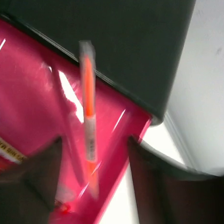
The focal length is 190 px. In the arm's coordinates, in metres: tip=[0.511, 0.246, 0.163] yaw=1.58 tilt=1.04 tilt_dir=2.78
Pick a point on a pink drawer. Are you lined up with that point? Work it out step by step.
Pink drawer: at (12, 102)
Where the gripper would land if lowered vertically: (94, 138)
Error right in the picture ≈ -0.053 m
Error up in the picture ≈ 0.030 m
Picture right, in the arm's axes = (cos(yaw), sin(yaw)) = (cos(1.58), sin(1.58)) = (-0.009, 1.000)
Picture up, in the arm's axes = (-sin(yaw), cos(yaw)) = (-1.000, -0.009)
Move = error right × picture right + error up × picture up = -0.053 × (-0.009, 1.000) + 0.030 × (-1.000, -0.009) = (-0.030, -0.053) m
Target = tip + move = (0.511, 0.246) + (-0.030, -0.053) = (0.481, 0.193) m
Distance to move = √((-0.030)² + (-0.053)²) = 0.061 m
Lined up (within 0.02 m)? 0.061 ≥ 0.02, so no
